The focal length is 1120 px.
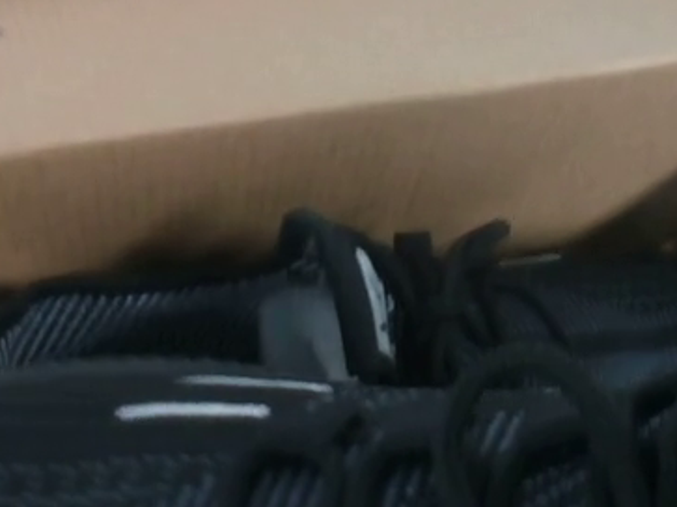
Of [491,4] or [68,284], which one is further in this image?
[491,4]

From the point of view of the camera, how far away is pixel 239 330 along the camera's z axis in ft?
1.010

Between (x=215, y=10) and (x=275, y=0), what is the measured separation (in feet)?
0.064

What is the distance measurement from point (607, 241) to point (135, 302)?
16.9cm

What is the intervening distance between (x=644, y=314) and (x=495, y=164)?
0.239ft

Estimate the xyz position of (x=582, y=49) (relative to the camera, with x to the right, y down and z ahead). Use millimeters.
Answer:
(68, -57, 313)

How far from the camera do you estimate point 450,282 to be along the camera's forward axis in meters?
0.307

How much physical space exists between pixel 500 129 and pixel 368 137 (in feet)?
0.128

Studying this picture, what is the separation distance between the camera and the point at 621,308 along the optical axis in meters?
0.350

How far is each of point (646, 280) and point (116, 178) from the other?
17.5cm

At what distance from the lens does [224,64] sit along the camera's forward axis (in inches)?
12.18

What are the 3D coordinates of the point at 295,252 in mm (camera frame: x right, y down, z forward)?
(-11, 0, 288)

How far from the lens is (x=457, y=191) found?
0.331 meters

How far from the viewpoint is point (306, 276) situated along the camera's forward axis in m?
0.286

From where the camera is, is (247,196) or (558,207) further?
(558,207)

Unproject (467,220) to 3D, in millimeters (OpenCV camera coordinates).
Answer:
(40, -10, 347)

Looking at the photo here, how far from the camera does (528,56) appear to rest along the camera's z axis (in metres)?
0.308

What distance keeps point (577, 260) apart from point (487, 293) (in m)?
0.056

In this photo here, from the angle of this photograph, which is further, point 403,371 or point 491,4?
point 491,4

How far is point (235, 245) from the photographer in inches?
12.71

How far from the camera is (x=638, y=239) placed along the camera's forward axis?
1.281 ft
